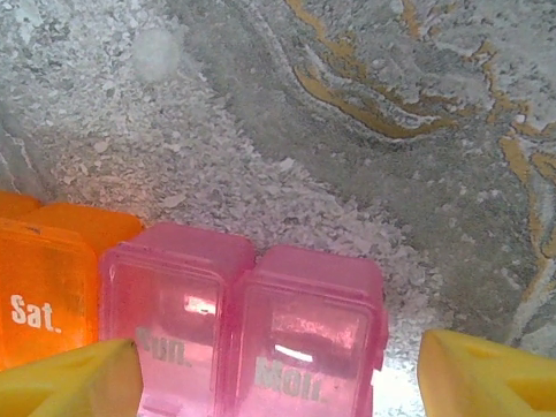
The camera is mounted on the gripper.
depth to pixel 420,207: 9.7 centimetres
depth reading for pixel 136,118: 10.7 centimetres
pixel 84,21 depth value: 10.4 centimetres
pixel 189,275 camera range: 8.8 centimetres
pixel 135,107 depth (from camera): 10.6 centimetres
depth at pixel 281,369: 8.7 centimetres
